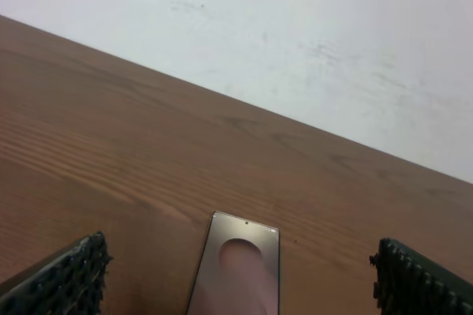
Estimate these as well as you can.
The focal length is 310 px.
- Say whether I should move up or down, in my camera's view, to point at the phone.
- Head down to aim at the phone.
- The phone: how far in front of the fingers, along the direction the hand points?
- About 12.2 centimeters, forward only.
- What's the sideways correction so the jaws line up with the phone?
- 0.9 centimeters to the left, more or less.
